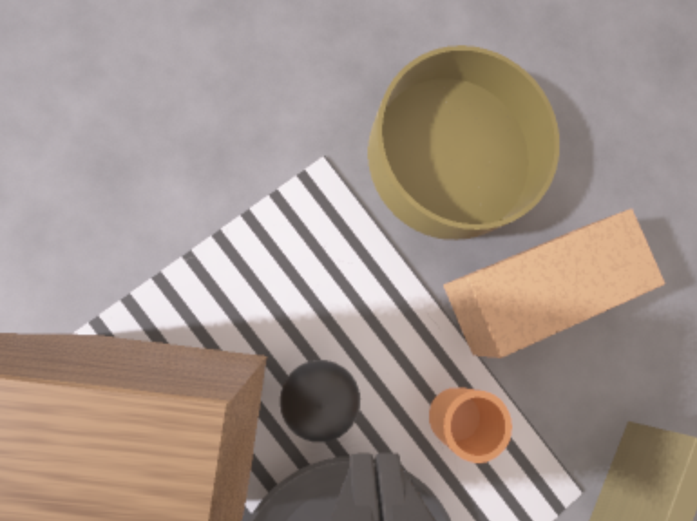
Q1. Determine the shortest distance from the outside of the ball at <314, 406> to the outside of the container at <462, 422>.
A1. 59 millimeters

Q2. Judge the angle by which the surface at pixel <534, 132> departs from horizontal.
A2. 88°

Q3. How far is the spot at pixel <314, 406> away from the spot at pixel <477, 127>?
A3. 266 millimeters

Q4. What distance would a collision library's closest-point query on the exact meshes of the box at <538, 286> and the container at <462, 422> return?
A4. 25 millimeters

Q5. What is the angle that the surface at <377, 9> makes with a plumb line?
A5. 90°

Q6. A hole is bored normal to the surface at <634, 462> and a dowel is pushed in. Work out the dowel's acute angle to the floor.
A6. 0°

